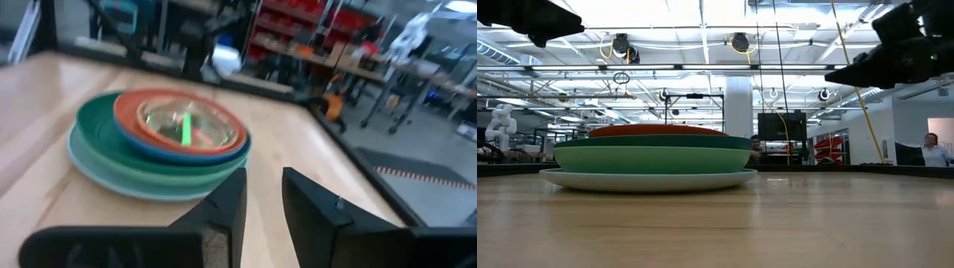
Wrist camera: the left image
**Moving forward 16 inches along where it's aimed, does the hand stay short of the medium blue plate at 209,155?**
Nope.

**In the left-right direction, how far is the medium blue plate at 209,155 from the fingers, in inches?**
Left 1.9 inches.

